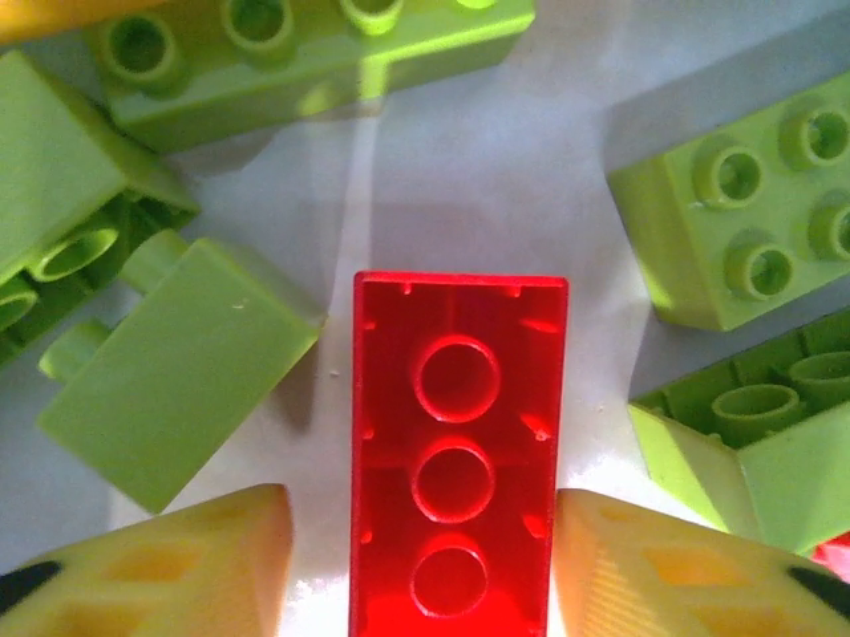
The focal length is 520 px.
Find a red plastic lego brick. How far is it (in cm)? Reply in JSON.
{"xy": [458, 352], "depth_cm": 8.0}
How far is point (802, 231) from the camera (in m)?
0.09
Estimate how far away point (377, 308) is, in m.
0.08
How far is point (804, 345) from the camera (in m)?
0.10
